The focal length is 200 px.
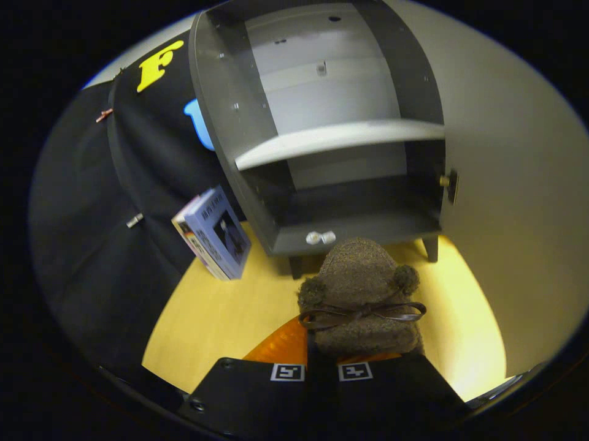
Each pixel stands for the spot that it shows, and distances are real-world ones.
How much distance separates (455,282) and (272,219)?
0.418m

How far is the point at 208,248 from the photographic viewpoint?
45.3 centimetres

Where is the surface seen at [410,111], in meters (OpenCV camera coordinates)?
(0.239, -0.279, 0.321)

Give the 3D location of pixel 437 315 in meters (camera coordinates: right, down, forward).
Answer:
(0.254, 0.200, 0.256)

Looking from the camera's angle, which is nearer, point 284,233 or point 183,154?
point 284,233

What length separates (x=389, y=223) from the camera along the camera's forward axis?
1.125 feet

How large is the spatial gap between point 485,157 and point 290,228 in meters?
0.374

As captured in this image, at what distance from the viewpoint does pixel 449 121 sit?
0.582 ft

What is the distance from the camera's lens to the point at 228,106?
277 millimetres

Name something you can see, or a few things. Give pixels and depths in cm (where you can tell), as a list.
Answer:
- single pale shelf [342,138]: 24.9 cm
- dark ribbon bow [363,311]
- yellow wooden floor [219,318]: 40.6 cm

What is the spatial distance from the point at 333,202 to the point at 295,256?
0.171 m

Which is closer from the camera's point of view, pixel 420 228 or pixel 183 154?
pixel 420 228

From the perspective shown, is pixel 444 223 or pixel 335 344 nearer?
pixel 335 344

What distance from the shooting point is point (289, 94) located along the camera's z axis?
0.410m

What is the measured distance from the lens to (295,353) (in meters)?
0.081

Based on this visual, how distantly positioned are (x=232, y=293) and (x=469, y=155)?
0.575 m

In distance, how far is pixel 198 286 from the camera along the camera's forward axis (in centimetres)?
53.4

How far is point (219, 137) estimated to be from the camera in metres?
0.260
